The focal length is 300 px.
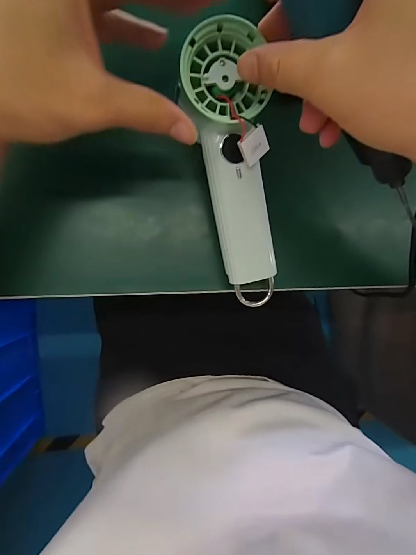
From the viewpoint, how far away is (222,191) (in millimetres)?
223

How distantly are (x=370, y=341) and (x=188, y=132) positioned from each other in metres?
0.849

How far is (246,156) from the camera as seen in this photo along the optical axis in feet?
0.682

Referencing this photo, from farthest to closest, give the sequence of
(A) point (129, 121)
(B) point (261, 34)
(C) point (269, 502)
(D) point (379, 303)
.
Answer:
(D) point (379, 303), (C) point (269, 502), (B) point (261, 34), (A) point (129, 121)

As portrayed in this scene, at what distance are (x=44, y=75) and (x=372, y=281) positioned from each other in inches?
12.42

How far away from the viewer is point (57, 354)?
3.217 ft

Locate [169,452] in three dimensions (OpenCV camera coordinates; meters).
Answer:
(-0.033, 0.150, 0.258)

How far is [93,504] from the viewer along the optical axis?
0.720ft

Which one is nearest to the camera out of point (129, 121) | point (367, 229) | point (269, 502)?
point (129, 121)

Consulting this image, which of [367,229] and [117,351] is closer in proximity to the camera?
[367,229]

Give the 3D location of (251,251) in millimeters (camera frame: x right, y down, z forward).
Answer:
(35, -20, 239)

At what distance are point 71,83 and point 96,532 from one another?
10.58 inches

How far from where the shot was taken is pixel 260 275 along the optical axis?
0.243 metres

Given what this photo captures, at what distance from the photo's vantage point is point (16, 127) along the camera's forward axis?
5.80 inches

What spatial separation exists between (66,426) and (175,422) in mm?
896

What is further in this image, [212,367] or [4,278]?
[212,367]

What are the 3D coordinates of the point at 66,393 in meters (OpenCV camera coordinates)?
(-0.468, 0.384, 0.994)

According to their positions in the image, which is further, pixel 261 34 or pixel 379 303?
pixel 379 303

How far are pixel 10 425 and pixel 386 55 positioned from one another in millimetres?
956

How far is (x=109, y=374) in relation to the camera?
517 mm

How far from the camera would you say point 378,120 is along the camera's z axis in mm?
134

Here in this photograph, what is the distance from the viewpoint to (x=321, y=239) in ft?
1.100

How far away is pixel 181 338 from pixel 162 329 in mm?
43
